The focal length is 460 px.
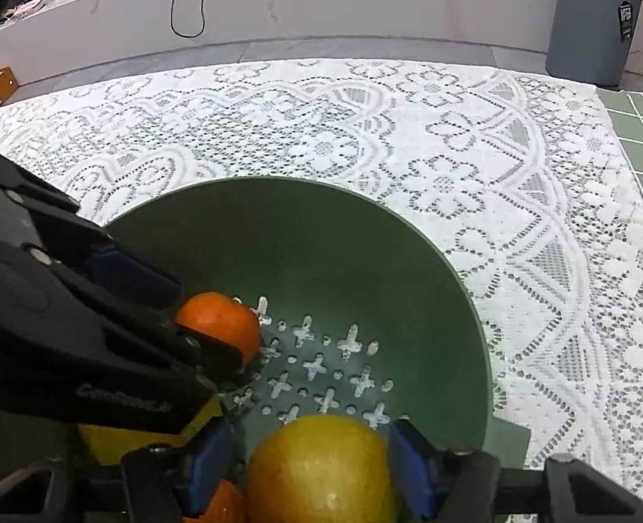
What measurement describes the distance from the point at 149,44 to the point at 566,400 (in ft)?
5.558

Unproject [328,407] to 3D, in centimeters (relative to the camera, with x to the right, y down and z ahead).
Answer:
(0.4, 7.2, 22.3)

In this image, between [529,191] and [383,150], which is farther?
[383,150]

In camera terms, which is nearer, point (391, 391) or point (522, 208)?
point (391, 391)

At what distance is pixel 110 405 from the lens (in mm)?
99

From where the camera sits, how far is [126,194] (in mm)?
346

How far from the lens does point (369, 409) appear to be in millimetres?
220

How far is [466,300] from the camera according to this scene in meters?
0.161

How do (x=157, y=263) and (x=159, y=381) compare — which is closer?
(x=159, y=381)

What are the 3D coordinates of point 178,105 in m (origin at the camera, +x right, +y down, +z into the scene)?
(-0.140, -0.158, 0.427)

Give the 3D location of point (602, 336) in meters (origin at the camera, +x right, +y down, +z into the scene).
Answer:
(0.164, 0.039, 0.231)

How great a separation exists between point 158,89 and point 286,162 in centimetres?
21.6

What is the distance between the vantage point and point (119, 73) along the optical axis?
1.454 meters

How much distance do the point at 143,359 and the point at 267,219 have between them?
0.117 meters

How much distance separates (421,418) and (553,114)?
0.326 metres

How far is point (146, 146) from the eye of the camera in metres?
0.385

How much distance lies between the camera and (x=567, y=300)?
0.248m

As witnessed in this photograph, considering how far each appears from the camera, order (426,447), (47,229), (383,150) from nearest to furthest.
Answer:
1. (426,447)
2. (47,229)
3. (383,150)

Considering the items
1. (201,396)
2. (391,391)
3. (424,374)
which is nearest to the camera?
(201,396)

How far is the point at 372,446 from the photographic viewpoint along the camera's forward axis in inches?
6.15

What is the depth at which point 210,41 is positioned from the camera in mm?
1447

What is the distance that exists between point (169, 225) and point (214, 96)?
0.259 metres

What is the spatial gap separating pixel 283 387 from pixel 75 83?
5.663 ft
